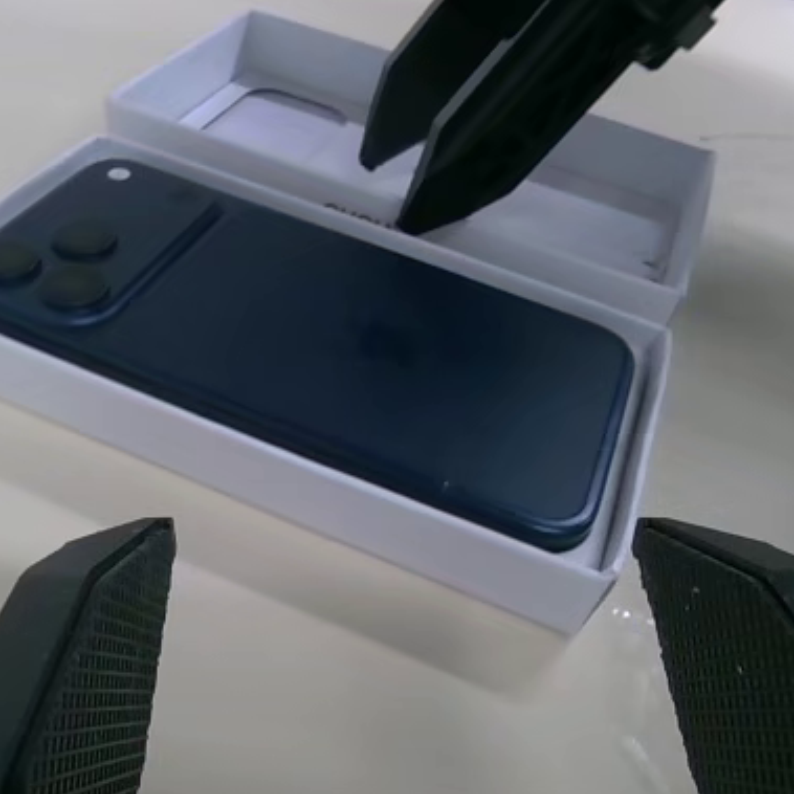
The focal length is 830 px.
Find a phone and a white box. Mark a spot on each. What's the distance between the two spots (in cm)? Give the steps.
Phone: pixel (156, 311), depth ≈ 19.1 cm
White box: pixel (556, 591), depth ≈ 16.4 cm
Difference across the image ≈ 10.5 cm
Depth difference = 19.1 − 16.4 = 2.7 cm
Distance = √(difference across the image² + depth difference²) = √(10.5² + 2.7²) = 10.8 cm
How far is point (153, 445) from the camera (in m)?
0.18
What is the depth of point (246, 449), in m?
0.17
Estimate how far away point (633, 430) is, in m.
0.20
